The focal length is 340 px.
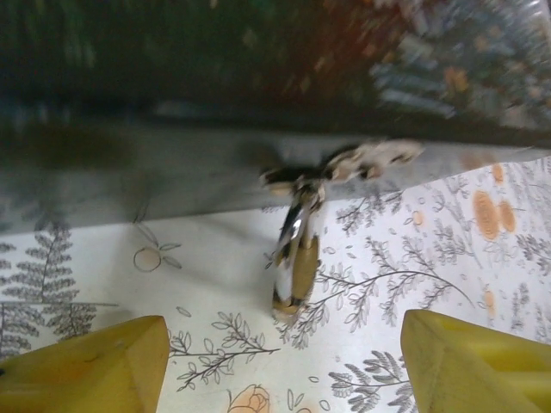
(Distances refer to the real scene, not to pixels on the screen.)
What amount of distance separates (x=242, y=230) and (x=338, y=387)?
0.266ft

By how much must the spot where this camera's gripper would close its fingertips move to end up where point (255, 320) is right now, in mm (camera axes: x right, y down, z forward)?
(-11, 9, 34)

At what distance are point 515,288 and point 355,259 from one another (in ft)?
0.613

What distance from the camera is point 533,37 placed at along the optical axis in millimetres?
118

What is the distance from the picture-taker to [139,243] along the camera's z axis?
109mm

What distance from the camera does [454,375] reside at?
2.66 inches

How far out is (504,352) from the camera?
0.071 meters

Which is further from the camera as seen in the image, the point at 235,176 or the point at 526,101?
the point at 526,101

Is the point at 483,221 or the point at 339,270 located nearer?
the point at 339,270

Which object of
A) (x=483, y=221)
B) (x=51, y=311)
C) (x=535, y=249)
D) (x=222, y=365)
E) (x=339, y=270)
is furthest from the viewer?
(x=535, y=249)

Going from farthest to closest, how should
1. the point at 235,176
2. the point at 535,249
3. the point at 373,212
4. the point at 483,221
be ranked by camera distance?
the point at 535,249
the point at 483,221
the point at 373,212
the point at 235,176

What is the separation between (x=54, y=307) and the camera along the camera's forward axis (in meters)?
0.093

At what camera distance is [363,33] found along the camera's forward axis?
5.6cm

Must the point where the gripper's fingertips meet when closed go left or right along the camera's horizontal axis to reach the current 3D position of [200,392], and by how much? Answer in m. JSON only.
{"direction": "left", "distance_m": 0.028}

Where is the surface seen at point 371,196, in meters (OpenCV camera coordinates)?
(0.051, -0.006, 0.184)

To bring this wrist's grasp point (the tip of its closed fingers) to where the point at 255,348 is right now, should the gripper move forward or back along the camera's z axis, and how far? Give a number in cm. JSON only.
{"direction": "forward", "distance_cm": 3.2}

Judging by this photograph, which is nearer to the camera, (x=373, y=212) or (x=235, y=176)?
(x=235, y=176)

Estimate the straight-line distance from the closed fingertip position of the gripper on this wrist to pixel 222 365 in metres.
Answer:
0.038

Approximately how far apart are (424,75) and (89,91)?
0.061 metres

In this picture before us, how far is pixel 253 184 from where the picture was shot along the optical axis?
0.076 meters

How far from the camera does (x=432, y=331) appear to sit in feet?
0.251

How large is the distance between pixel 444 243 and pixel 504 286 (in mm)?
85

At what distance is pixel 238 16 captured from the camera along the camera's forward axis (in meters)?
0.040

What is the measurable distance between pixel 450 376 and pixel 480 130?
0.180ft

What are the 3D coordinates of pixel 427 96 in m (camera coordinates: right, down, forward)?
(0.029, -0.021, 0.065)

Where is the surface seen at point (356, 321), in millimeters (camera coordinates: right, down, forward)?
(37, 54, 159)

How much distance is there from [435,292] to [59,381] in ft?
0.638
